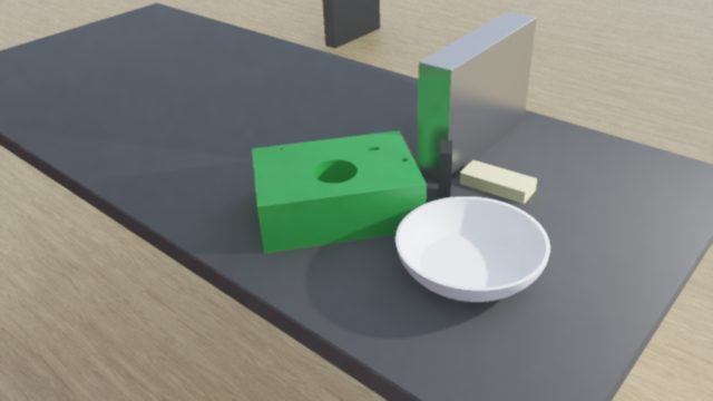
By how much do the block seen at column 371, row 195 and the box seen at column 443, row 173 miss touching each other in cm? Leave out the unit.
2.9
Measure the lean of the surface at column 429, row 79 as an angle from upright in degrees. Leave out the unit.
0
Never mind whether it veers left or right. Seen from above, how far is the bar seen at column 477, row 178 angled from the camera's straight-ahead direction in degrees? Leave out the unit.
53
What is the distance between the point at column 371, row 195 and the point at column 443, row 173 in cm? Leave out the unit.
10.7
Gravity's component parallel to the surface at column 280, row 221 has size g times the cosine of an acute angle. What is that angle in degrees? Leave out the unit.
0
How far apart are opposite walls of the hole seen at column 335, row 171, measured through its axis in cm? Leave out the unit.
5.2
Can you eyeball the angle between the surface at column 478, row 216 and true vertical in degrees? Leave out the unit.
35
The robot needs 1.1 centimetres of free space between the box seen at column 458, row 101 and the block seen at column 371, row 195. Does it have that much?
yes
